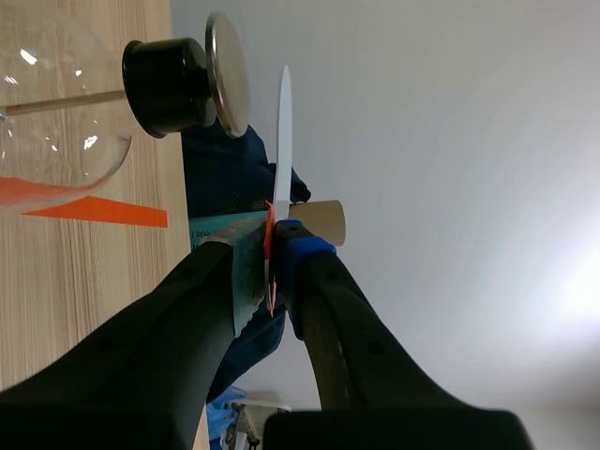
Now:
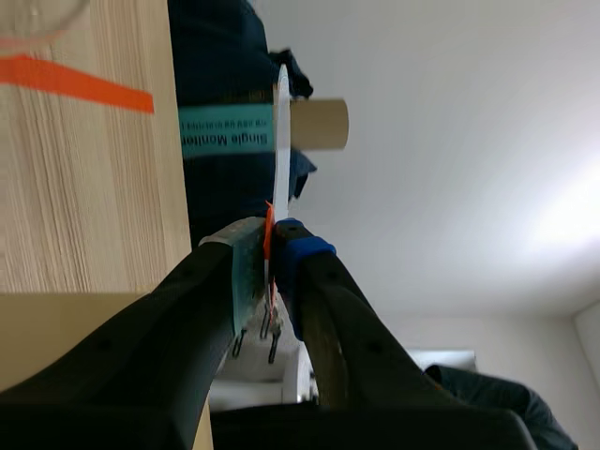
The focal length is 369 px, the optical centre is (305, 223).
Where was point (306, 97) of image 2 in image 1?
[304, 202]
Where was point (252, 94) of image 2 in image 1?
[255, 203]
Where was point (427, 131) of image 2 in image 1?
[424, 219]
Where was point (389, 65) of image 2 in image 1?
[380, 164]
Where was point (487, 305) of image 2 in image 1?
[521, 394]
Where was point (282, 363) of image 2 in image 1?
out of view
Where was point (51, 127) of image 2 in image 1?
[81, 248]
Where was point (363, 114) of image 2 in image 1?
[362, 209]
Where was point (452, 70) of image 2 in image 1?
[438, 164]
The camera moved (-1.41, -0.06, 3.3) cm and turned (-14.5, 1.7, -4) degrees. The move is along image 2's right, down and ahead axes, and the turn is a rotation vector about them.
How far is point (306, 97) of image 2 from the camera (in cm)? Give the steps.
Match in image 1: (304, 202)
Lens distortion: small
Corrected for the turn = (304, 202) rotated by (14.5, -1.7, 4) degrees = (298, 104)
Parallax in x = 298 - 306 = -8 px, too small to triangulate
Depth ~ 56.5 cm
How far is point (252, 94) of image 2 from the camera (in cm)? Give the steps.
Match in image 1: (255, 203)
Lens distortion: small
Corrected for the turn = (255, 203) rotated by (14.5, -1.7, 4) degrees = (246, 102)
Parallax in y = 102 - 94 = 8 px, too small to triangulate
Depth ~ 49.6 cm
